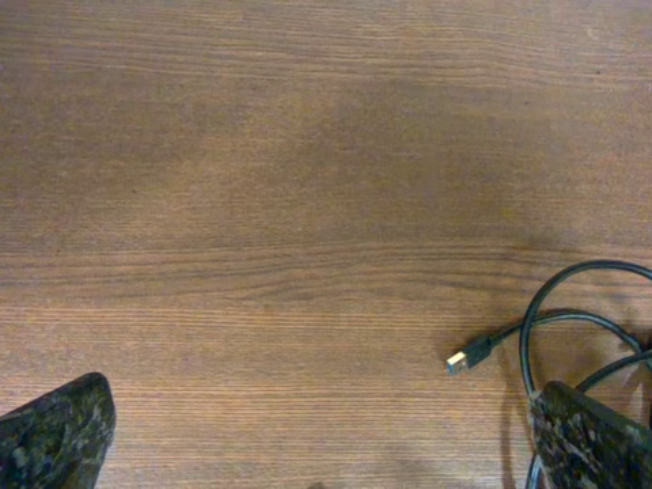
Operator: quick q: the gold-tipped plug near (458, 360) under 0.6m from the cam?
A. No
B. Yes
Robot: B
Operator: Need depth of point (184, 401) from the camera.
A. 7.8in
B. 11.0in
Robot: B
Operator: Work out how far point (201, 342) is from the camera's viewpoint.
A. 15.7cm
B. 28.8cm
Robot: B
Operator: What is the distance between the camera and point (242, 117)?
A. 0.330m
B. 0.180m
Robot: A
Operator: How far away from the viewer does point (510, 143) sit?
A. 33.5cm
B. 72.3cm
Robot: A
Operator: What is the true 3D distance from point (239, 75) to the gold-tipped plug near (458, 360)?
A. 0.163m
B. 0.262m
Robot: B
